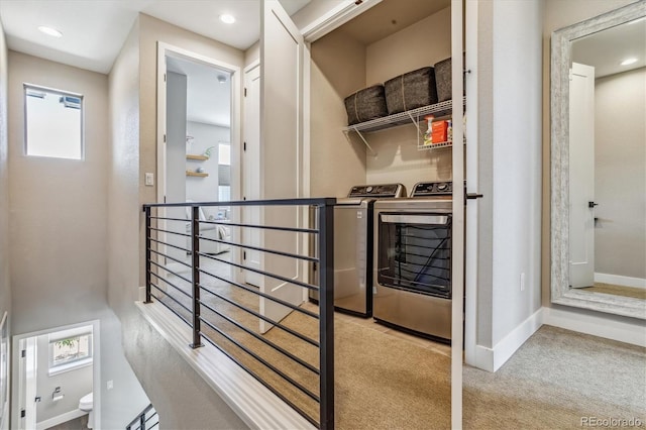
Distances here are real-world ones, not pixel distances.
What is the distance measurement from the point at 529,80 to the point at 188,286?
11.8 feet

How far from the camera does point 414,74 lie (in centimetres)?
239

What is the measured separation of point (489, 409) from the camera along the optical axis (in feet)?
4.36

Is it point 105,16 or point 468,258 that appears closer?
point 468,258

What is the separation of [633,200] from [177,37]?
401cm

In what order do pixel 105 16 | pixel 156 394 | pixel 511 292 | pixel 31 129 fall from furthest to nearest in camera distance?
pixel 31 129
pixel 105 16
pixel 156 394
pixel 511 292

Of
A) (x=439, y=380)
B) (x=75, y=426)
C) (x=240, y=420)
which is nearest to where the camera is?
(x=240, y=420)

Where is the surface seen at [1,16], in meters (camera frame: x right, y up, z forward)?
(-2.98, 1.84, 2.79)

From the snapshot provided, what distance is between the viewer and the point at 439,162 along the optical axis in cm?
263

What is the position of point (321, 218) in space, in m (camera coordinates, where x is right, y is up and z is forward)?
(-0.01, -0.01, 1.06)

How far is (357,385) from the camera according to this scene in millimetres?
1515

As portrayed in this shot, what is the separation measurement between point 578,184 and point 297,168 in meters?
2.12

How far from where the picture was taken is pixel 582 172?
7.27ft

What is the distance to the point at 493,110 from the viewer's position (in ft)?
5.43

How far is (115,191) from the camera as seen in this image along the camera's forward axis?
11.9ft

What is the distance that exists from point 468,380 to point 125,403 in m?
5.43

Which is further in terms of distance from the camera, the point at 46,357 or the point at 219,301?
the point at 46,357

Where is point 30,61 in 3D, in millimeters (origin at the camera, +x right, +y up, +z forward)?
(-3470, 1828, 3584)

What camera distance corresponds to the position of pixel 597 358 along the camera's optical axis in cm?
177

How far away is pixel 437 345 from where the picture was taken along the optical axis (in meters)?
1.95

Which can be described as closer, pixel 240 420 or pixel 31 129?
pixel 240 420

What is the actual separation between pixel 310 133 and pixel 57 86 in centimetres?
350

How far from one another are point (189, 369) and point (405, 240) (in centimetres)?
161
